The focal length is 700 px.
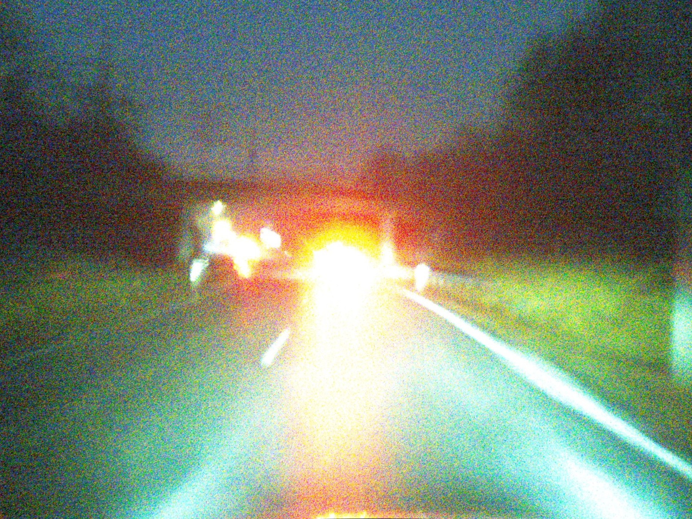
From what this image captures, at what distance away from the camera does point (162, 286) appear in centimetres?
2938

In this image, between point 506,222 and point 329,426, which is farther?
point 506,222

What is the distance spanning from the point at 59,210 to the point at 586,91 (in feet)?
61.6

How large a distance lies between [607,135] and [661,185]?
385 cm

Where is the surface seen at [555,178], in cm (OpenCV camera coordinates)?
(793, -291, 2604)

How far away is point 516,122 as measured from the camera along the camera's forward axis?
3414 cm

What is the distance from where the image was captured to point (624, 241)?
68.9 ft

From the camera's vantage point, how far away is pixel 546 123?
2787cm

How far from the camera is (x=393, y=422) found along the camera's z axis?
6.55 m

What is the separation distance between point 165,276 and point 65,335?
2076 centimetres

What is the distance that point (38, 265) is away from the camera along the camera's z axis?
878 inches

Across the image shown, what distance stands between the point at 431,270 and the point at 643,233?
11920 millimetres

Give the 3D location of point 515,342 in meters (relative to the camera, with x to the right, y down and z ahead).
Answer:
(3.00, 1.40, 12.28)

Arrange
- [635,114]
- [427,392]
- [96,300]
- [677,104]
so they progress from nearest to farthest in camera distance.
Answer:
[427,392] < [677,104] < [96,300] < [635,114]

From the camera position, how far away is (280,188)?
1948 inches

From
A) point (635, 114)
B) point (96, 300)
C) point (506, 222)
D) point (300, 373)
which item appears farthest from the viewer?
point (506, 222)

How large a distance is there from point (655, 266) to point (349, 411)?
41.7ft

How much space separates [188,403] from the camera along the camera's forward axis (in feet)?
24.0

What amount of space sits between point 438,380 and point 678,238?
1219 cm

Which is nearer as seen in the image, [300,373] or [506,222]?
[300,373]

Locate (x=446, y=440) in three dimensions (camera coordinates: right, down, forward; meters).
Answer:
(0.86, 1.47, 5.89)

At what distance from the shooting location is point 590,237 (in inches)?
929

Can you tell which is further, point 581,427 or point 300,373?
point 300,373
